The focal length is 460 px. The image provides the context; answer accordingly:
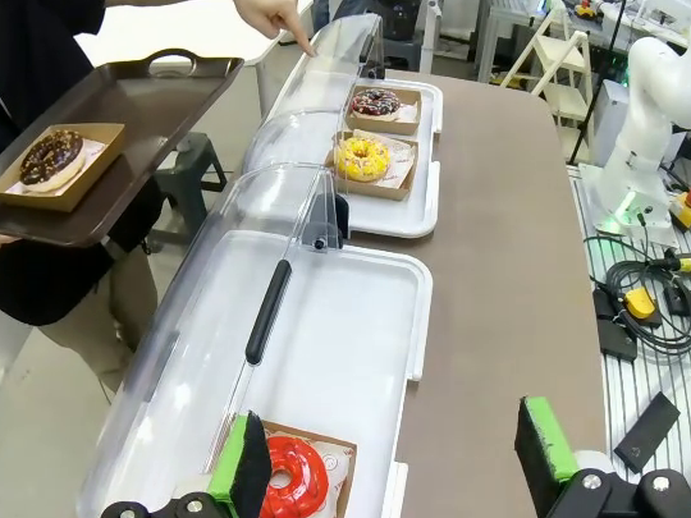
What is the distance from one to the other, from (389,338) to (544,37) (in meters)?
1.86

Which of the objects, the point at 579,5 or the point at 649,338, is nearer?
the point at 649,338

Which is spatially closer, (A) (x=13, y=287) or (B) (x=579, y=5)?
(A) (x=13, y=287)

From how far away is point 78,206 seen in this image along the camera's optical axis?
16.57 inches

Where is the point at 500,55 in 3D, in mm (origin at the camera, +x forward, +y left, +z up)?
(2574, -951, 1264)

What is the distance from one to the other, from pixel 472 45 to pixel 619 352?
2.66 m

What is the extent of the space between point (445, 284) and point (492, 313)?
0.246ft

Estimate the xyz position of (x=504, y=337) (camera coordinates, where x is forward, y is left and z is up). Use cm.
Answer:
(57.0, -20.6, -10.0)

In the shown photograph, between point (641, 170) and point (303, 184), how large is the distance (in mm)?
741

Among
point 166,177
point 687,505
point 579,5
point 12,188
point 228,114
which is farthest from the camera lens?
point 228,114

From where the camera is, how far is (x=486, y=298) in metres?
0.61

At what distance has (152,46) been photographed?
1185 mm

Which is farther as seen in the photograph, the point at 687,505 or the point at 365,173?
the point at 365,173

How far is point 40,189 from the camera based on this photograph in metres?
0.41

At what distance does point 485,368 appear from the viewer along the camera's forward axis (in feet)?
1.78

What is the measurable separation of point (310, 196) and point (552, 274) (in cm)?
38.2

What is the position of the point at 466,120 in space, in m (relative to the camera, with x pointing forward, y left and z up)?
(0.894, -0.244, 0.282)

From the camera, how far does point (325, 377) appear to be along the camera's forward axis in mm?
526

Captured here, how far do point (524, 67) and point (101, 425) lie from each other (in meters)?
2.68

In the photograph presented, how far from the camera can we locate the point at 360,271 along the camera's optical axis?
0.62m

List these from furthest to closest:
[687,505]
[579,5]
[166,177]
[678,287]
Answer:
[579,5] > [166,177] > [678,287] > [687,505]

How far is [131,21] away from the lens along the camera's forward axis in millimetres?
1371

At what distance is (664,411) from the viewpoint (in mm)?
619
